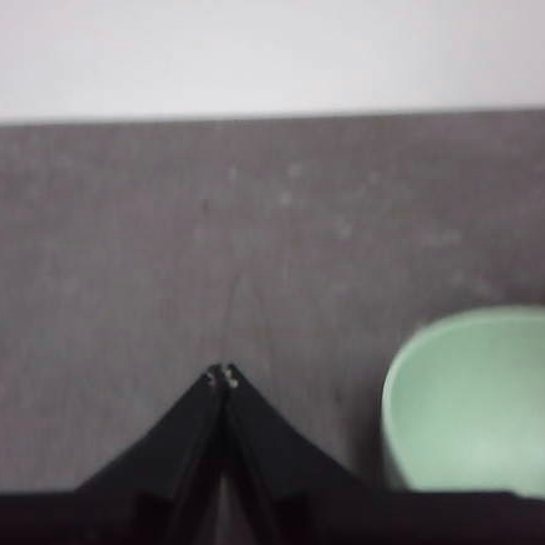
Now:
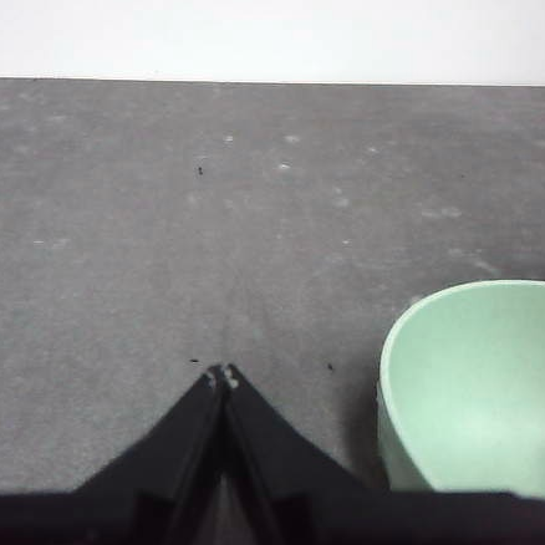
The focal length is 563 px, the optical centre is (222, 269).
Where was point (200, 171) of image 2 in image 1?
[205, 206]
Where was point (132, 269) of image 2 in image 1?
[141, 306]
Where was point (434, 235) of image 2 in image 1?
[436, 261]
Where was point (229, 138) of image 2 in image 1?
[232, 173]
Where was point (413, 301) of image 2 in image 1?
[416, 329]
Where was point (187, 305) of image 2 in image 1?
[195, 339]
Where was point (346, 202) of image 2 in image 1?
[348, 232]
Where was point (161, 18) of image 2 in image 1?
[163, 60]
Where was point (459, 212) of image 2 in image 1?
[460, 237]
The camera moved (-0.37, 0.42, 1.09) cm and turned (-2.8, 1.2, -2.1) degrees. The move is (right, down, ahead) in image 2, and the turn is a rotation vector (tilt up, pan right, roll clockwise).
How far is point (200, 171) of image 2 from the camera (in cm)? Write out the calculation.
In image 1: (205, 206)
Lens distortion: small
Corrected for the turn = (205, 206) rotated by (2.8, -1.2, 2.1) degrees = (196, 177)
Shift in y = 177 - 171 = 6 px, too small to triangulate
Depth: about 51.6 cm
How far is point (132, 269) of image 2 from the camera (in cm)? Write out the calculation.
In image 1: (141, 306)
Lens distortion: small
Corrected for the turn = (141, 306) rotated by (2.8, -1.2, 2.1) degrees = (128, 275)
Shift in y = 275 - 269 = 6 px, too small to triangulate
Depth: about 38.1 cm
